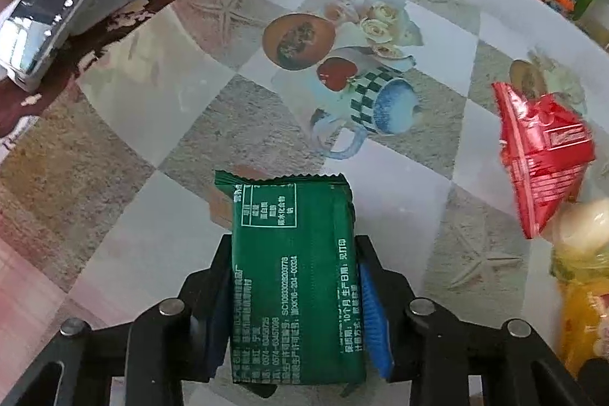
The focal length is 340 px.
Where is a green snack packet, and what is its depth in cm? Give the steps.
Position in the image: (295, 267)
Endpoints: (233, 281), (357, 271)
Size in the image = √((357 − 233)² + (281 − 271)²) = 124 px
Physical size ≈ 3.9 cm
Depth = focal length × physical size / size in the image = 340 × 3.9 / 124 = 10.7 cm
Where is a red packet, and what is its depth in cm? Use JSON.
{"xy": [547, 146], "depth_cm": 12.3}
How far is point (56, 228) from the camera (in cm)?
10.7
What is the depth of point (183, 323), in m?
0.075
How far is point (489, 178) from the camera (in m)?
0.162
